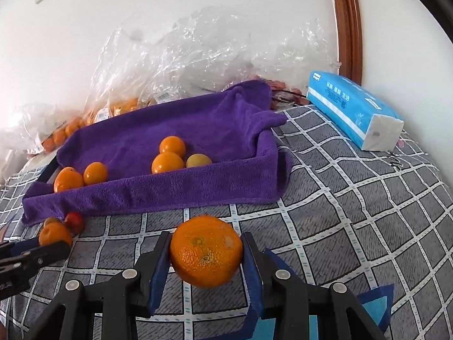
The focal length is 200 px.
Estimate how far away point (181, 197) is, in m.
0.173
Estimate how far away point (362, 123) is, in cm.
17.2
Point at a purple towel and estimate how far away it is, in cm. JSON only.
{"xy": [226, 126], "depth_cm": 27.6}
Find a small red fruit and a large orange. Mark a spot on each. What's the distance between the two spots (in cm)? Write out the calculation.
Small red fruit: at (74, 220), depth ≈ 17.1 cm
Large orange: at (206, 248), depth ≈ 9.5 cm
Gap in the image plane ≈ 14.0 cm
Depth gap = 17.1 − 9.5 = 7.6 cm
Distance = √(gap in the image plane² + depth gap²) = √(14.0² + 7.6²) = 15.9 cm
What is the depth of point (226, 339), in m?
0.092
